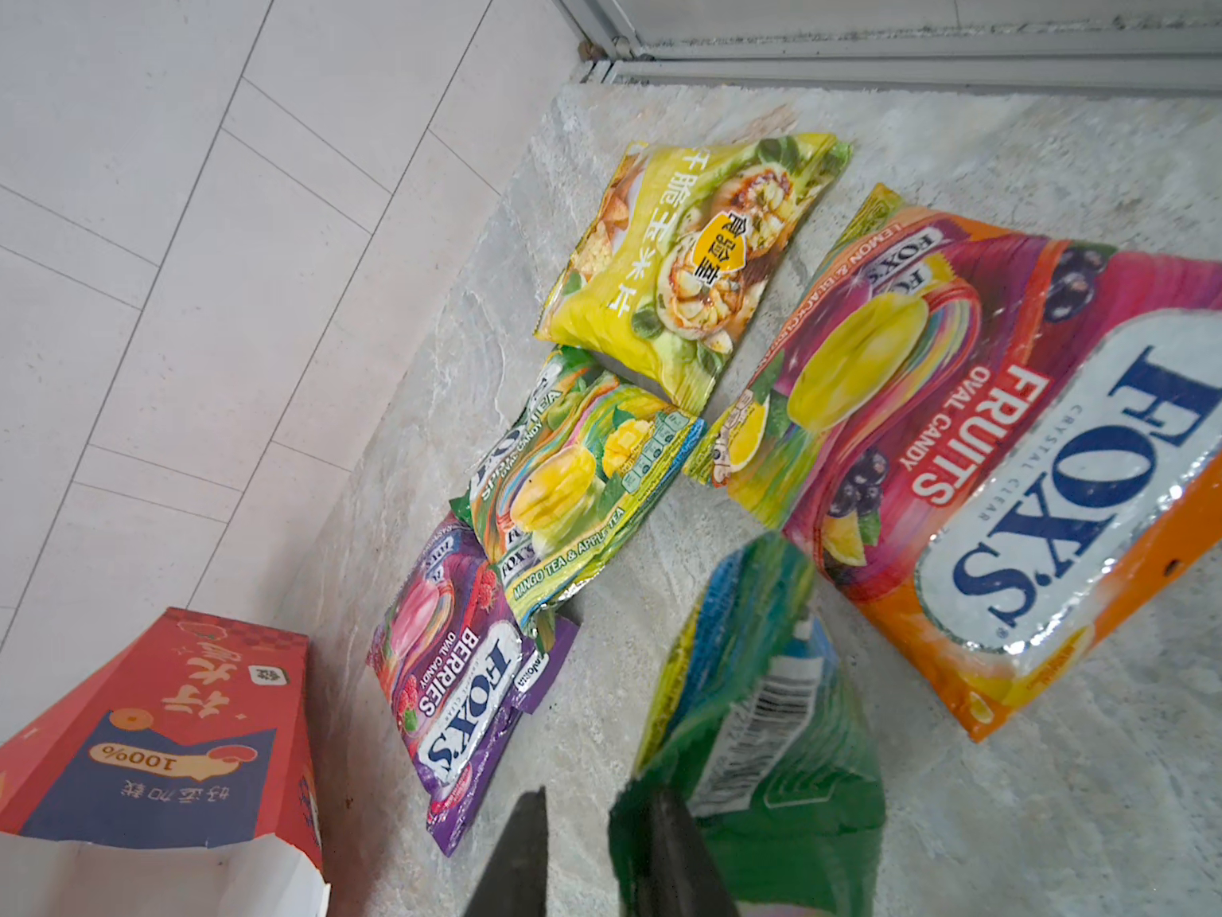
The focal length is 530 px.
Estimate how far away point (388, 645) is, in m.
0.342
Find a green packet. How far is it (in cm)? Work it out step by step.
Pixel: (569, 482)
Endpoints: (501, 582), (632, 385)
Size in pixels = √((632 − 501)² + (582 − 385)²) = 237 px
True size ≈ 11.4 cm
Distance from the camera = focal length × true size / size in pixels = 530 × 11.4 / 237 = 25.5 cm
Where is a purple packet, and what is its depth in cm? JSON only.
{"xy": [462, 671], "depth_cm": 30.1}
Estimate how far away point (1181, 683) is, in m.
0.143
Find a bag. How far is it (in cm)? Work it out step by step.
Pixel: (1019, 412)
Endpoints: (860, 211), (1213, 543)
Size in pixels = √((1213 − 860)² + (543 − 211)²) = 485 px
True size ≈ 15.8 cm
Distance from the camera = focal length × true size / size in pixels = 530 × 15.8 / 485 = 17.3 cm
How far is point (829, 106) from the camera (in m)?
0.270
